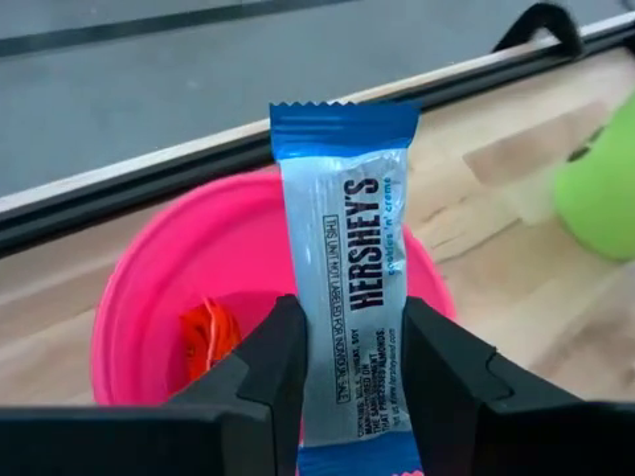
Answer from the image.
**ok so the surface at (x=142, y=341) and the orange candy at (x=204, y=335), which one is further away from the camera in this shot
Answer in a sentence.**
Of the surface at (x=142, y=341) and the orange candy at (x=204, y=335), the one farther from the camera is the orange candy at (x=204, y=335).

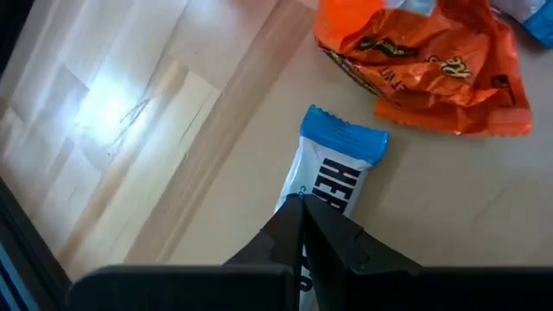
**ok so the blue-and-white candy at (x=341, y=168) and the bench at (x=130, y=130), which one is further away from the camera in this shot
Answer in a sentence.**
Of the blue-and-white candy at (x=341, y=168) and the bench at (x=130, y=130), the one farther from the camera is the bench.

